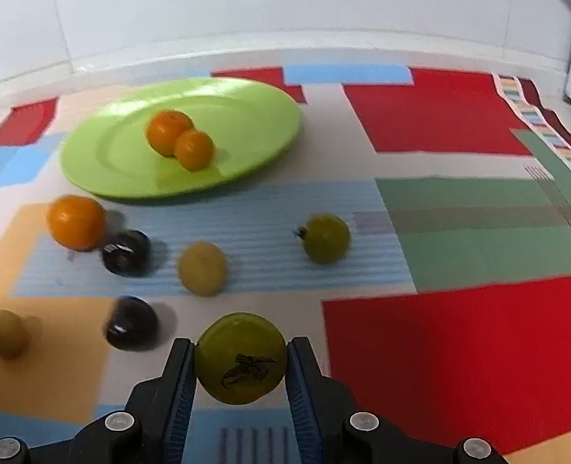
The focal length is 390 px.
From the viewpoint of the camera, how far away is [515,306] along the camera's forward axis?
7.69 inches

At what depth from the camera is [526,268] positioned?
0.217m

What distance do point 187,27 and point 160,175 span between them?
238 mm

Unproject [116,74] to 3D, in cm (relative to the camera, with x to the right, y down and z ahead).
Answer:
(-20.5, -20.0, 41.7)

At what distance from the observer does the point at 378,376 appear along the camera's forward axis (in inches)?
6.65

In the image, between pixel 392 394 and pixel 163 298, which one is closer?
pixel 392 394

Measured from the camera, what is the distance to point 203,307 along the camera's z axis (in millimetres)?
199

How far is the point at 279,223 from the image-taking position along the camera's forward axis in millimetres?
249

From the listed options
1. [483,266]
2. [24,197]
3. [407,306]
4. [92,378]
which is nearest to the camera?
[92,378]

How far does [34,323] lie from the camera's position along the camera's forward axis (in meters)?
0.187

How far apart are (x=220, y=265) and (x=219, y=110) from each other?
0.218 m

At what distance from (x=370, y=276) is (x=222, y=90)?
26.9 centimetres

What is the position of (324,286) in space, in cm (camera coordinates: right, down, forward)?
(2.2, 3.0, 21.0)

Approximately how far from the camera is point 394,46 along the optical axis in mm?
425

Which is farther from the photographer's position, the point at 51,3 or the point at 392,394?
the point at 51,3

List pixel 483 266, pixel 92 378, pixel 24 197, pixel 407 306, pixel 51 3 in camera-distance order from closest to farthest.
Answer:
pixel 92 378 → pixel 407 306 → pixel 483 266 → pixel 24 197 → pixel 51 3

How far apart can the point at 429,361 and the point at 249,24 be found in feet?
1.329

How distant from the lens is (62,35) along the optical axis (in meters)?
0.383

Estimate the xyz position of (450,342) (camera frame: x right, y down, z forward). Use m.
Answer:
(0.087, 0.056, 0.181)

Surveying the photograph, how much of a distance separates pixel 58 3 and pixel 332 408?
51.2 centimetres

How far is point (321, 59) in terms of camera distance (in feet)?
1.408

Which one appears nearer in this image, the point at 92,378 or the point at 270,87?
the point at 92,378

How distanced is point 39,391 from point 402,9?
51.1 cm
